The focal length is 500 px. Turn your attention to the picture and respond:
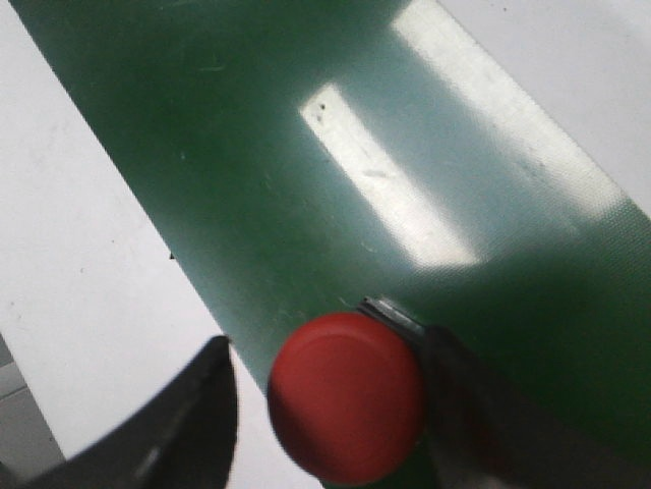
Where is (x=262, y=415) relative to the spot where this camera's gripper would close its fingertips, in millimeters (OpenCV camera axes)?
(-35, 67, 157)

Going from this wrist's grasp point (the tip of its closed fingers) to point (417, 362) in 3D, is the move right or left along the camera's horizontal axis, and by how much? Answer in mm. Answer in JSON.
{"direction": "right", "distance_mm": 19}

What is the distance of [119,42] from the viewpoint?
23.9cm

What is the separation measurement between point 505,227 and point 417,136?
48 millimetres

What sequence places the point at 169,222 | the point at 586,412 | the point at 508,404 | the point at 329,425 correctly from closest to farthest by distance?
the point at 508,404 < the point at 329,425 < the point at 586,412 < the point at 169,222

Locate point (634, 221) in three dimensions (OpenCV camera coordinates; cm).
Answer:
(10.4, -0.4, 16.9)

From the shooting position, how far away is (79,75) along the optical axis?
0.243 m

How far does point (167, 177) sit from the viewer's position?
224 mm

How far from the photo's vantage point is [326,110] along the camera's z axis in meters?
0.207

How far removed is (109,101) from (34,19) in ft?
0.220

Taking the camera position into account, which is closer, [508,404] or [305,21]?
[508,404]

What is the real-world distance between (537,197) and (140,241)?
228 millimetres

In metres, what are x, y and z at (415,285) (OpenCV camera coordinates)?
(0.035, 0.020, 0.187)

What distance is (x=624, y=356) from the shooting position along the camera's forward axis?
0.165m

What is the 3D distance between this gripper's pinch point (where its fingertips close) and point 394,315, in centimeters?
7.3

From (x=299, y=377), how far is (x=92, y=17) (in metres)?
0.218

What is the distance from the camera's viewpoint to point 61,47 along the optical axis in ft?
0.814

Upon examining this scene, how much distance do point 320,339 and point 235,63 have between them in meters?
0.150

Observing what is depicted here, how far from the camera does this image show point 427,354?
106 mm

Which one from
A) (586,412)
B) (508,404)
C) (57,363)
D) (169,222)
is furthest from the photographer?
(57,363)

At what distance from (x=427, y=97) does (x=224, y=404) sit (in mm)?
142

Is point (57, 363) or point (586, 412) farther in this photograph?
point (57, 363)

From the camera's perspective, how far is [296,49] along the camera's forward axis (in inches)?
8.43

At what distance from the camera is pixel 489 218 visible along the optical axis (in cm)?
18.4

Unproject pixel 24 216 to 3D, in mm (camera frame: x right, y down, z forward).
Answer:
(-196, -11, 333)

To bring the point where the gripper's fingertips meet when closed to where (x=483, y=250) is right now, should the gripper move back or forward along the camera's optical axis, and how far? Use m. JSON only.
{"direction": "forward", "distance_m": 0.066}

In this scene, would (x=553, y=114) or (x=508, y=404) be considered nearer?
(x=508, y=404)
